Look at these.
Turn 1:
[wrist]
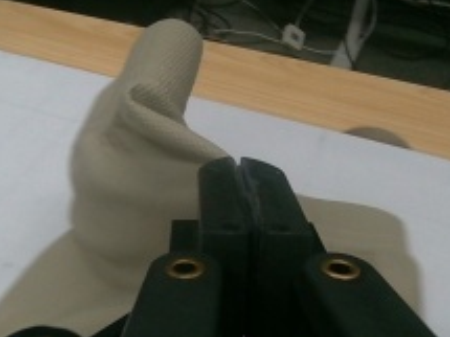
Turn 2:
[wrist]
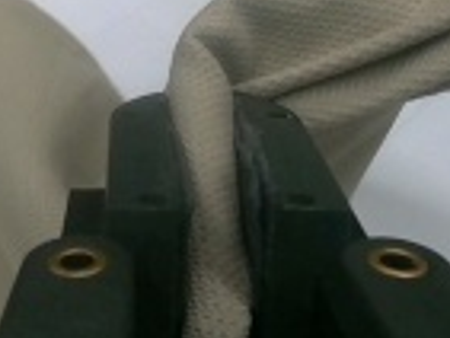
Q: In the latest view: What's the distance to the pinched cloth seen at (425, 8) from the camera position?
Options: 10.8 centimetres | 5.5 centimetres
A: 10.8 centimetres
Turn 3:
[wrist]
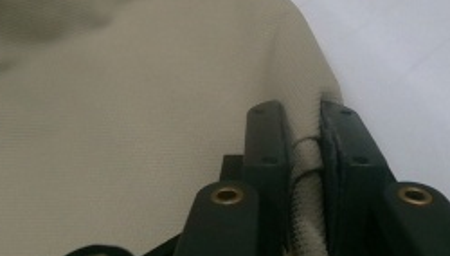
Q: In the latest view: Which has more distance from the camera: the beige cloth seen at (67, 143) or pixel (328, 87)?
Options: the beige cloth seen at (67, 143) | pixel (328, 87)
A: the beige cloth seen at (67, 143)
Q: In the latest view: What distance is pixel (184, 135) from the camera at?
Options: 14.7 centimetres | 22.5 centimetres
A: 14.7 centimetres
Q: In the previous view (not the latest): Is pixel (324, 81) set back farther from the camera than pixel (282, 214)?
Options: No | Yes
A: Yes
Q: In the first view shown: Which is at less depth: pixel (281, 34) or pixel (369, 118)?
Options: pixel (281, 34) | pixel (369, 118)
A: pixel (369, 118)
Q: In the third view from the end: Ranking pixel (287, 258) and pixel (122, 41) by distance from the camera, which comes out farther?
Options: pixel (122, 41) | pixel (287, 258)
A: pixel (122, 41)
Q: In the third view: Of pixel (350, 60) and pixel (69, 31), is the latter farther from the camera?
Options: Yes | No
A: Yes
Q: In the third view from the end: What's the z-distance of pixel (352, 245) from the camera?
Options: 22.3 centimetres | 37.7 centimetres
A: 22.3 centimetres
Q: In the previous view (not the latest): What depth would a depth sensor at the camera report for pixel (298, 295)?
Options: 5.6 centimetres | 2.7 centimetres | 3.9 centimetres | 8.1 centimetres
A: 8.1 centimetres
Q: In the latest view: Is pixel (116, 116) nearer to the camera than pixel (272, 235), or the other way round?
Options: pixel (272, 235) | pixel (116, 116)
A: pixel (272, 235)
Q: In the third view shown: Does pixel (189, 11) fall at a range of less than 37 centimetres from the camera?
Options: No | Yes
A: Yes
